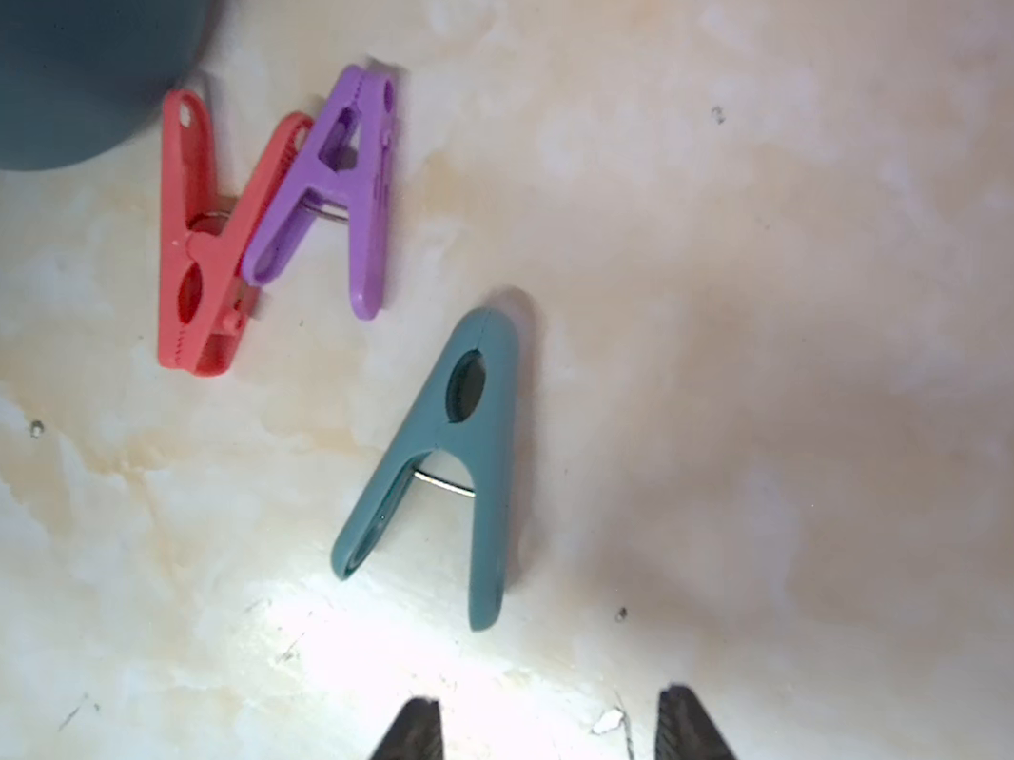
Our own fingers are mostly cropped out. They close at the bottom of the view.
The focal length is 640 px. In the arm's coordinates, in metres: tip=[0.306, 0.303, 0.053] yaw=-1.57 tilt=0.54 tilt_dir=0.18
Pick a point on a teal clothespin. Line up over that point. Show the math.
Teal clothespin: pixel (491, 456)
Going straight down, the gripper lands at: (579, 644)
Error right in the picture ≈ -0.016 m
Error up in the picture ≈ 0.038 m
Picture right, in the arm's axes = (cos(yaw), sin(yaw)) = (cos(-1.57), sin(-1.57)) = (0.001, -1.000)
Picture up, in the arm's axes = (-sin(yaw), cos(yaw)) = (1.000, 0.001)
Move = error right × picture right + error up × picture up = -0.016 × (0.001, -1.000) + 0.038 × (1.000, 0.001) = (0.038, 0.016) m
New position = tip + move = (0.306, 0.303) + (0.038, 0.016) = (0.344, 0.319) m
Length of the move = √(0.038² + 0.016²) = 0.041 m
Lined up to begin with (within 0.02 m)? 0.041 ≥ 0.02, so no
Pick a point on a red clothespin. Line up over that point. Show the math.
Red clothespin: pixel (197, 263)
Going straight down, the gripper lands at: (579, 644)
Error right in the picture ≈ -0.080 m
Error up in the picture ≈ 0.075 m
Picture right, in the arm's axes = (cos(yaw), sin(yaw)) = (cos(-1.57), sin(-1.57)) = (0.001, -1.000)
Picture up, in the arm's axes = (-sin(yaw), cos(yaw)) = (1.000, 0.001)
Move = error right × picture right + error up × picture up = -0.080 × (0.001, -1.000) + 0.075 × (1.000, 0.001) = (0.075, 0.080) m
New position = tip + move = (0.306, 0.303) + (0.075, 0.080) = (0.381, 0.383) m
Length of the move = √(0.075² + 0.080²) = 0.110 m
Lined up to begin with (within 0.02 m)? 0.110 ≥ 0.02, so no
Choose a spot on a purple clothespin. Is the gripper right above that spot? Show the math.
Purple clothespin: pixel (341, 193)
Going straight down, the gripper lands at: (579, 644)
Error right in the picture ≈ -0.048 m
Error up in the picture ≈ 0.088 m
Picture right, in the arm's axes = (cos(yaw), sin(yaw)) = (cos(-1.57), sin(-1.57)) = (0.001, -1.000)
Picture up, in the arm's axes = (-sin(yaw), cos(yaw)) = (1.000, 0.001)
Move = error right × picture right + error up × picture up = -0.048 × (0.001, -1.000) + 0.088 × (1.000, 0.001) = (0.088, 0.048) m
New position = tip + move = (0.306, 0.303) + (0.088, 0.048) = (0.394, 0.351) m
Length of the move = √(0.088² + 0.048²) = 0.100 m
Lined up (within 0.02 m)? 0.100 ≥ 0.02, so no
